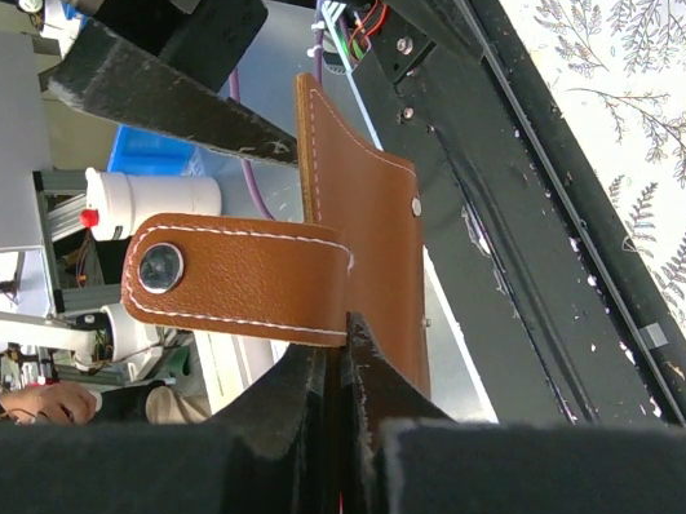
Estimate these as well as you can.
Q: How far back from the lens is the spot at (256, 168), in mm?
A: 695
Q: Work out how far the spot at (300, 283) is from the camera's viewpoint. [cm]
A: 9.9
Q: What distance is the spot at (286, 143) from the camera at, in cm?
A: 18.7
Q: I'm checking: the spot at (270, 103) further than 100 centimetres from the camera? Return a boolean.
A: False
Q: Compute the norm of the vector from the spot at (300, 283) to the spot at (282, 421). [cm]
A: 3.0
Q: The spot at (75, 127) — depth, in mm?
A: 2410
